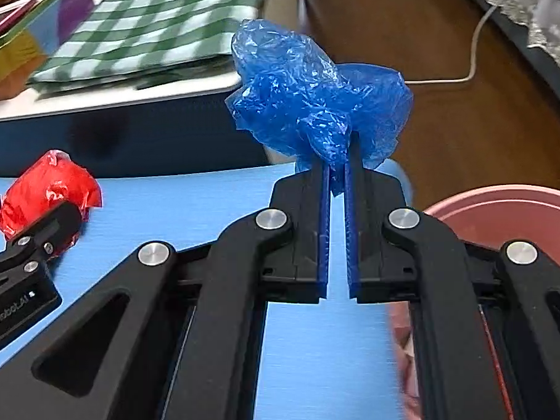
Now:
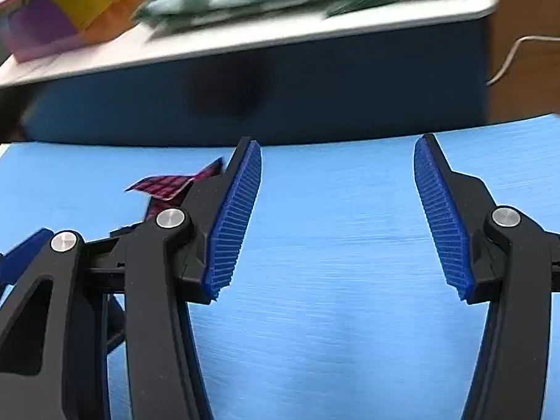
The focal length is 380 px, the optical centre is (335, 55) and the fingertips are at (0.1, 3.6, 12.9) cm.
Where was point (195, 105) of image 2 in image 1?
[68, 147]
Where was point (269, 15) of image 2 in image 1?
[106, 86]
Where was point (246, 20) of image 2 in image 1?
[93, 89]
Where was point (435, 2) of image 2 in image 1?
[200, 80]
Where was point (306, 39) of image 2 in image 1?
[124, 105]
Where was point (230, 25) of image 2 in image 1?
[84, 92]
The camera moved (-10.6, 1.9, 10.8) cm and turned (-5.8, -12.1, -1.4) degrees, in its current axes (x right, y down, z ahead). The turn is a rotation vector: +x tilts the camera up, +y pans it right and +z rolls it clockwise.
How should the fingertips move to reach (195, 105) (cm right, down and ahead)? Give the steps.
Match in image 1: (68, 147)
Lens distortion: too large to triangulate
Depth ≈ 28.4 cm
Right of the camera ≈ -11.1 cm
Down from the camera ≈ 4.0 cm
From the fingertips = (right, down, depth) - fingertips = (-11.1, 4.0, 28.4) - (0.1, 3.6, 12.9) = (-11.2, 0.4, 15.5) cm
Between the fingers? no
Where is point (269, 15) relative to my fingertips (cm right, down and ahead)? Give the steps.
Match in image 1: (106, 86)
Lens distortion: too large to triangulate
Depth ≈ 25.8 cm
Right of the camera = (x - centre x) * depth / focal length = (269 - 335) * 25.8 / 380 = -4.5 cm
Down from the camera = (y - centre y) * depth / focal length = (15 - 55) * 25.8 / 380 = -2.7 cm
From the fingertips = (right, down, depth) - fingertips = (-4.5, -2.7, 25.8) - (0.1, 3.6, 12.9) = (-4.6, -6.3, 12.9) cm
Between the fingers? no
